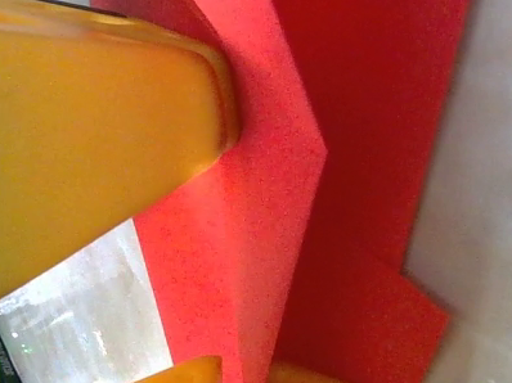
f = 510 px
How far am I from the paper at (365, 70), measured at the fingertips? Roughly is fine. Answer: 6 cm.
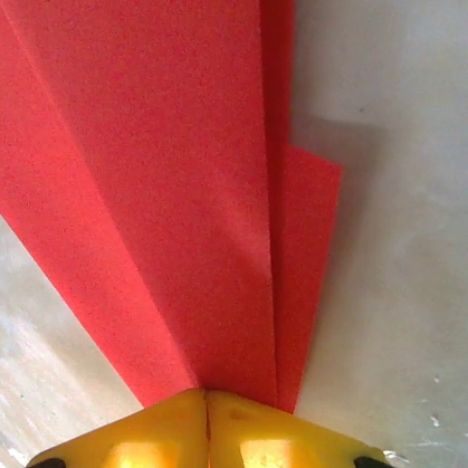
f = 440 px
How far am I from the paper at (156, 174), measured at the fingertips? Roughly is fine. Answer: 5 cm.
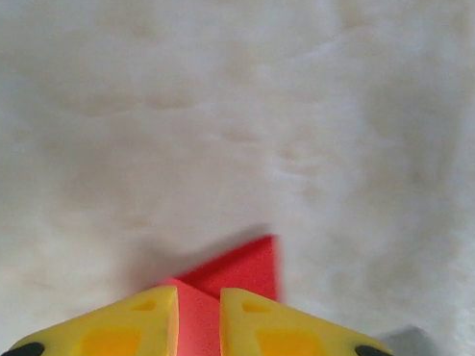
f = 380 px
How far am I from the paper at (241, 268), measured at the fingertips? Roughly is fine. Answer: 8 cm.
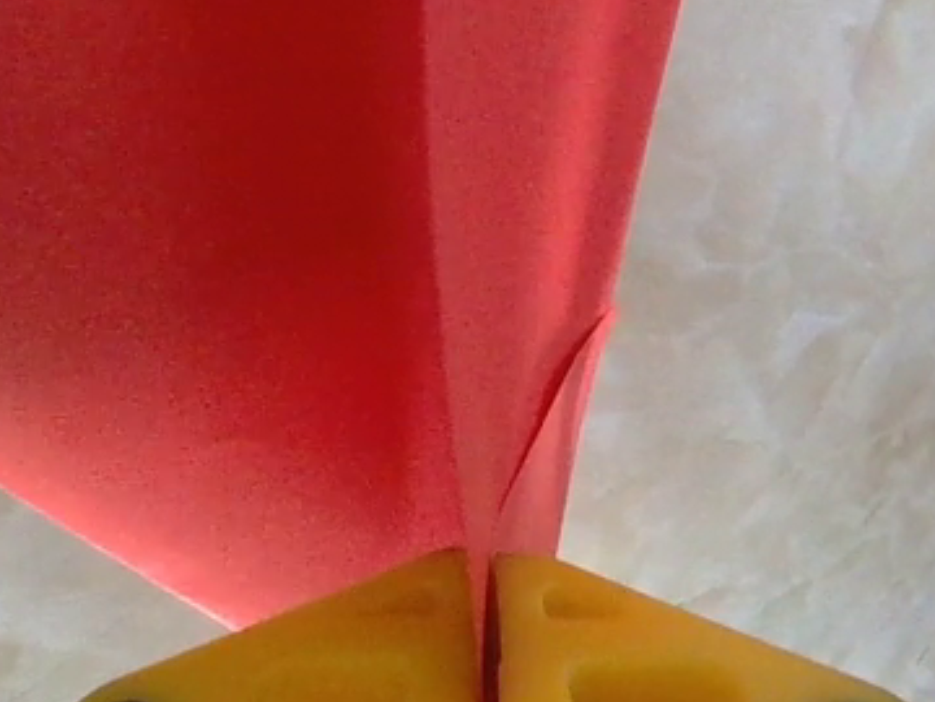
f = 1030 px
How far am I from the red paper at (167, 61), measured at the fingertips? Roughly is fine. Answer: 6 cm.
